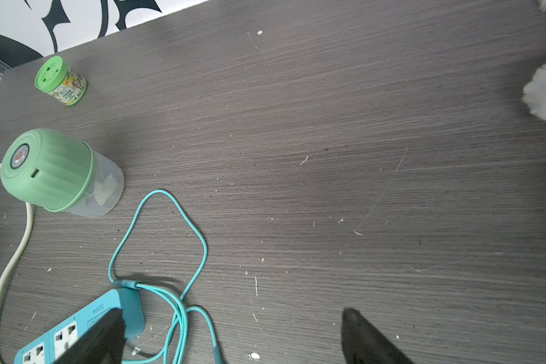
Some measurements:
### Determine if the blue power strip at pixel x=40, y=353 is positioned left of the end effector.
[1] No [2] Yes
[2]

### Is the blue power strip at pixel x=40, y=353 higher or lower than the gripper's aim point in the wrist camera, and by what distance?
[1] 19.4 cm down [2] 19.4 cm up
[1]

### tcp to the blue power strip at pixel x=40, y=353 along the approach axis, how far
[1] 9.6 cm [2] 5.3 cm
[1]

